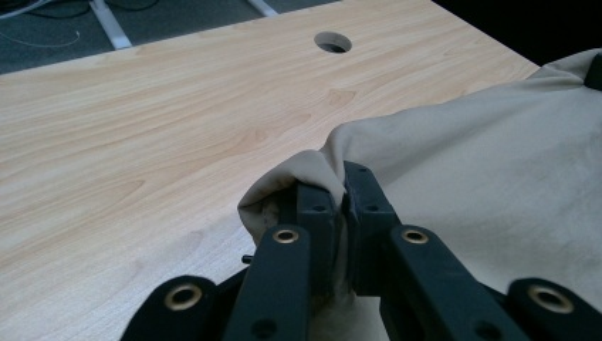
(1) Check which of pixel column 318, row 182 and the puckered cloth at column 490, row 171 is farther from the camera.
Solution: The puckered cloth at column 490, row 171
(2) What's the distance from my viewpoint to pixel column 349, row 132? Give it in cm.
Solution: 13.4 cm
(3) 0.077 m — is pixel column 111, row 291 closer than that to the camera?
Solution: No
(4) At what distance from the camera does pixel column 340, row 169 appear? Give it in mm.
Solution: 108 mm
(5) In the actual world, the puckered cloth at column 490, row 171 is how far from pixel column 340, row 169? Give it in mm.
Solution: 99 mm
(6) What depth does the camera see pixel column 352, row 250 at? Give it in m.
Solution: 0.081 m
